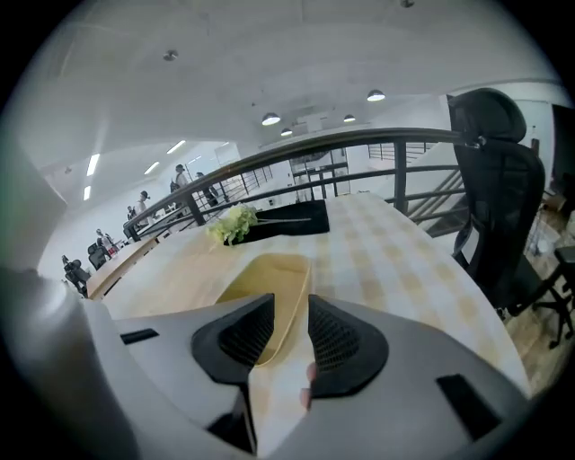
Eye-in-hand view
### Tell me the distance from the camera to point column 351, row 256.
24.2 cm

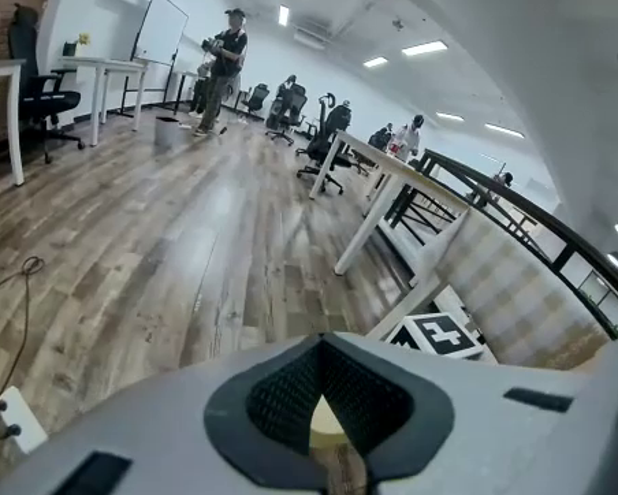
### Tell me the distance from the camera to point column 397, row 245.
191.5 cm

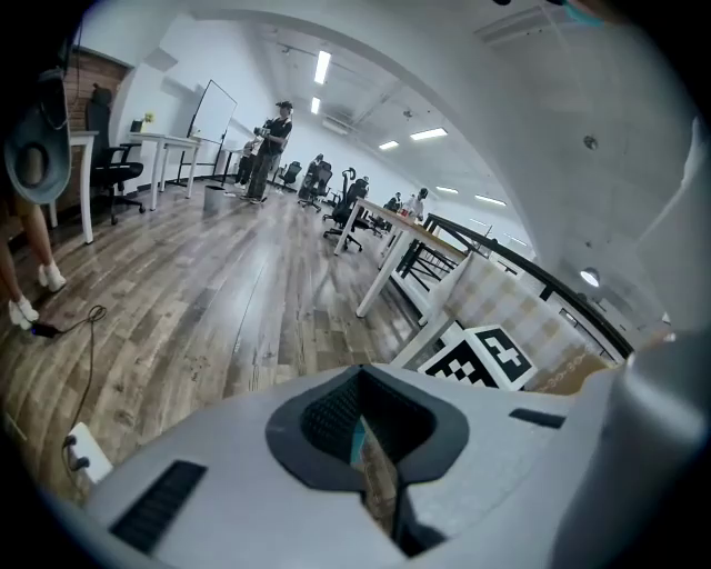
### Tell me the distance from the camera to point column 377, row 139.
485.2 cm

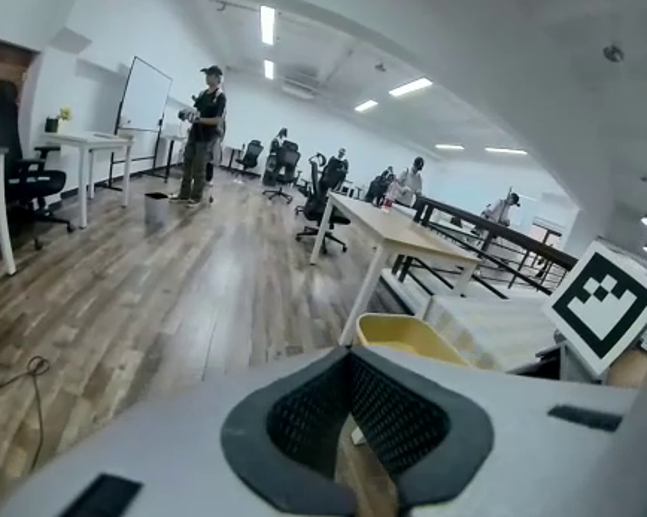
### Tell me the distance from the camera to point column 207, row 270.
168.8 cm

